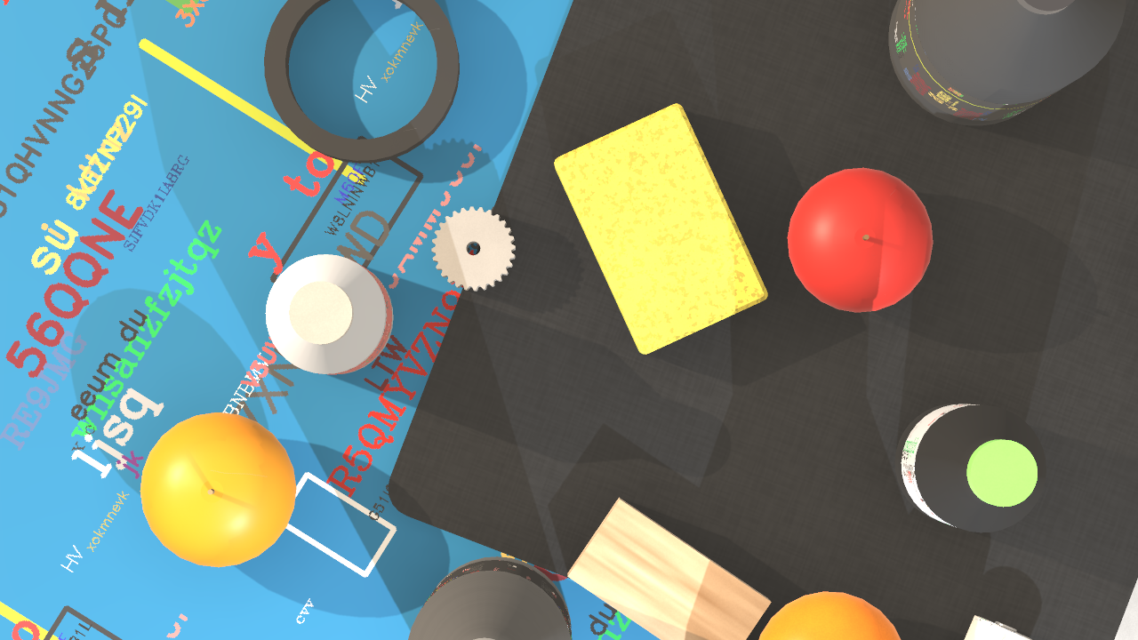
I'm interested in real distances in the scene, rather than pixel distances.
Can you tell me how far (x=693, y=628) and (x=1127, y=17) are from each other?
0.38m

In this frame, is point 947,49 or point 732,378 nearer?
point 947,49

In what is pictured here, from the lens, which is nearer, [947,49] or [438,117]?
[947,49]

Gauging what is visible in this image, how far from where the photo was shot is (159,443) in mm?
1968

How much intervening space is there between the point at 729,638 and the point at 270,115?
1.152 ft

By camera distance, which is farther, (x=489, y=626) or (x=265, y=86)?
(x=265, y=86)

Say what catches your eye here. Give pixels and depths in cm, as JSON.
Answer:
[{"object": "gear", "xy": [468, 234], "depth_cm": 199.0}, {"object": "sponge", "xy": [661, 228], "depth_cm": 197.9}]

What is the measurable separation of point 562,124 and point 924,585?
296mm

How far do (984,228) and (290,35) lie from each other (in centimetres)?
36.3

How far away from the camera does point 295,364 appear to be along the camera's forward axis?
75.85 inches

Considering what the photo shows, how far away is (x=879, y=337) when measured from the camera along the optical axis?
2013 mm

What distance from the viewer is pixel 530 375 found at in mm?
2012

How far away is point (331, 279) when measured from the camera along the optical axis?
1.91 metres

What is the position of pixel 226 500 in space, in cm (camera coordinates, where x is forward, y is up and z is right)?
(194.4, -8.8, -16.7)

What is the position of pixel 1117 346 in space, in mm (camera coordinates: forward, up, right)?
(2013, -13, 277)

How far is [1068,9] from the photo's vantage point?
173.0 cm

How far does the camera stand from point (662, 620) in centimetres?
197.4

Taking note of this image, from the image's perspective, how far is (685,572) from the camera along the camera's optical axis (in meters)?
1.98
